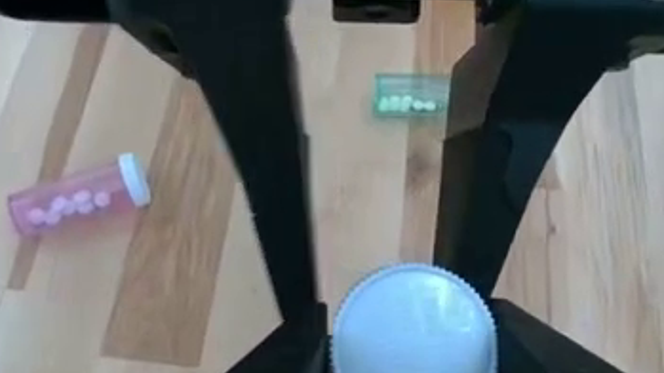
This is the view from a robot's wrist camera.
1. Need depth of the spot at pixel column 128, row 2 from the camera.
about 4.1 inches
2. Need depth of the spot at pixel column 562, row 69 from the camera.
about 4.2 inches
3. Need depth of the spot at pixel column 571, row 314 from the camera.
about 11.5 inches
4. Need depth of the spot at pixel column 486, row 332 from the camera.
about 3.5 inches
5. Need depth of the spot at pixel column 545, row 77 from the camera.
about 4.3 inches
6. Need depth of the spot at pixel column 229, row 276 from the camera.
about 11.7 inches
